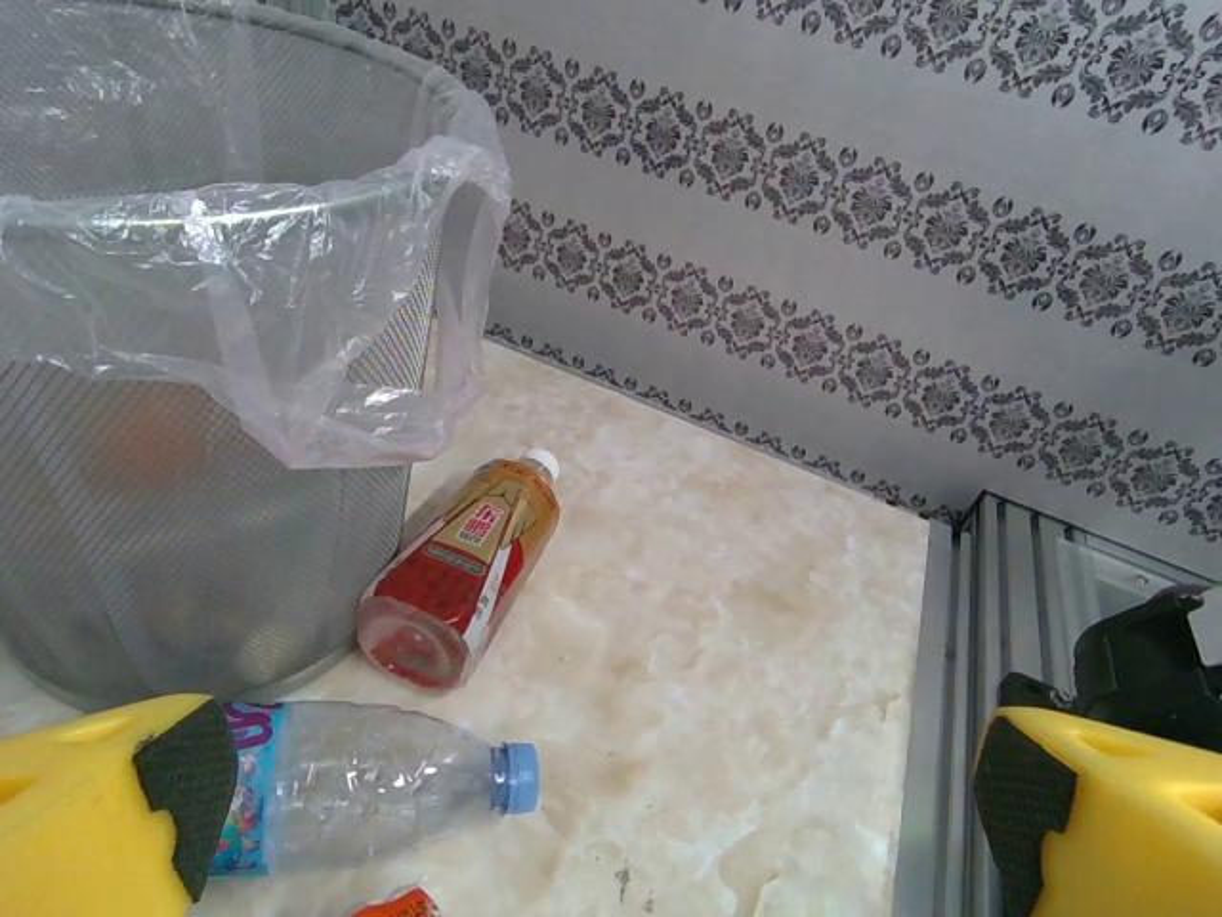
Reading the photo right to left like a line of Arabic text, do you come to the blue-capped bottle at pixel (346,784) before or after the photo's centre?
After.
Taking the top-left corner as the origin, which would have the minimum y pixel coordinate, the blue-capped bottle at pixel (346,784) or the red-labelled bottle at pixel (430,616)?
The red-labelled bottle.
